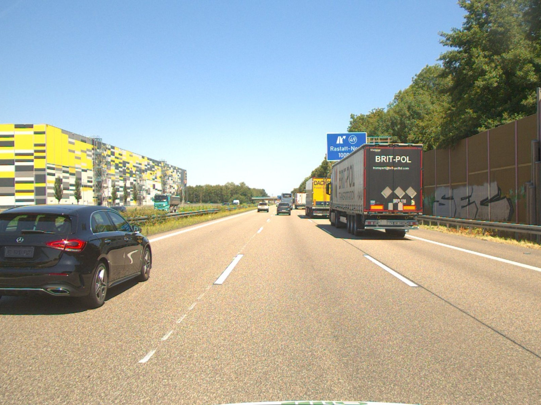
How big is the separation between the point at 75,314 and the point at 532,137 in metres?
26.6

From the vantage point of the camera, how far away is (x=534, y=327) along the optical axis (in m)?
6.83

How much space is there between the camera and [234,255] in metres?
16.1

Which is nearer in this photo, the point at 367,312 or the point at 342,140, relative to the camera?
the point at 367,312

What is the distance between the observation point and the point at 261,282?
10.7 meters

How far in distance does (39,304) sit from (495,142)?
31.8 metres

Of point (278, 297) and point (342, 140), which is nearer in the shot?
point (278, 297)

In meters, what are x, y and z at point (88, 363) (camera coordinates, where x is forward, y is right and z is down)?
(5.27, -1.72, 1.46)

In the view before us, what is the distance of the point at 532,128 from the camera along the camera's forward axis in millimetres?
28003

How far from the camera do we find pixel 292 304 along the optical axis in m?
8.43

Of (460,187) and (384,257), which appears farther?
(460,187)

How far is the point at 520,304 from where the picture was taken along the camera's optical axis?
8.36 metres

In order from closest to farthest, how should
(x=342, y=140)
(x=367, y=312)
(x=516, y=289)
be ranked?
(x=367, y=312), (x=516, y=289), (x=342, y=140)

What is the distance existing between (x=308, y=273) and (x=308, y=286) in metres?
2.06

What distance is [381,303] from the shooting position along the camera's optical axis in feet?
27.6

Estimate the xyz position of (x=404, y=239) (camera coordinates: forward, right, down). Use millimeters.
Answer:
(23493, 5814, 1546)

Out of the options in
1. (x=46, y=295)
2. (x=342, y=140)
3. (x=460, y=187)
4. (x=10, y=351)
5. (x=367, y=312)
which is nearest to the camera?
(x=10, y=351)

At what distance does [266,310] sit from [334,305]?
1.05m

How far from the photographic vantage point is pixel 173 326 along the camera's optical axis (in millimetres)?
6901

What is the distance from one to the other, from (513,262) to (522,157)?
16856 millimetres

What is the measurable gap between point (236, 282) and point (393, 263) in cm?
515

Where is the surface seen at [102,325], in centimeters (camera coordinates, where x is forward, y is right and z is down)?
(697, -210, 148)

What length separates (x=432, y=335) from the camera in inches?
251
